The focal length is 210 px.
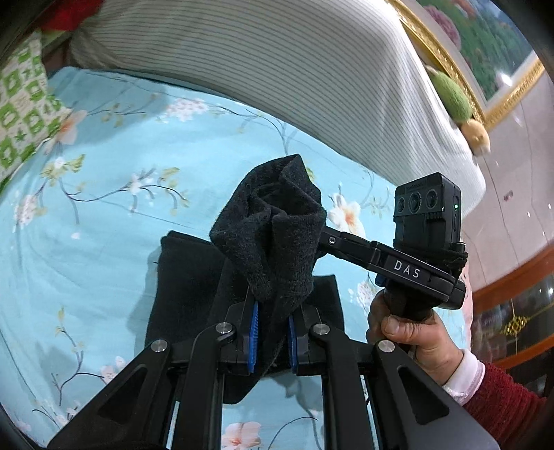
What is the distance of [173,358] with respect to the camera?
63 mm

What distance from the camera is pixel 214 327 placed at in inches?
3.00

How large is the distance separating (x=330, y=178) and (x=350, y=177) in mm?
66

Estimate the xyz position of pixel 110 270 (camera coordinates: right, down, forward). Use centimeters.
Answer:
(-19.4, 4.6, 19.9)

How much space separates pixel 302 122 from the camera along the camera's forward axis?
414 millimetres

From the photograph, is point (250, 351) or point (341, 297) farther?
point (341, 297)

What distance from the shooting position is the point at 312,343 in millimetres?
73

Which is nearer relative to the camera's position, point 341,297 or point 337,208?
point 341,297

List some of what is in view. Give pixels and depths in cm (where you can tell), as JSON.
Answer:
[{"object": "striped grey-white bolster", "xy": [277, 69], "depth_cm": 31.1}, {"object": "light blue floral bedsheet", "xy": [104, 208], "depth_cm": 21.5}, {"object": "pants", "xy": [270, 235]}]

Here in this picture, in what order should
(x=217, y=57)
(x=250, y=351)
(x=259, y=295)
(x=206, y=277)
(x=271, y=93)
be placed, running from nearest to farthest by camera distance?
(x=250, y=351), (x=259, y=295), (x=206, y=277), (x=217, y=57), (x=271, y=93)

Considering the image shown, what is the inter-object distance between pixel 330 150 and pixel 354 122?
88mm

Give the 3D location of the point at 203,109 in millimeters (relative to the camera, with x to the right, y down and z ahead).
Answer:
(-127, -222, 329)

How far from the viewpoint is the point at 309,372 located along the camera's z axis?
6.6 centimetres

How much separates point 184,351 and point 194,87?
44.3 centimetres

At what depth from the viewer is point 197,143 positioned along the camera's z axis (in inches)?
12.23

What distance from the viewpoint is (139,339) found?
0.183m

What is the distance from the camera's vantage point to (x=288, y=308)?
9.1cm

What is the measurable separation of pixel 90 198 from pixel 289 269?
11.28 inches
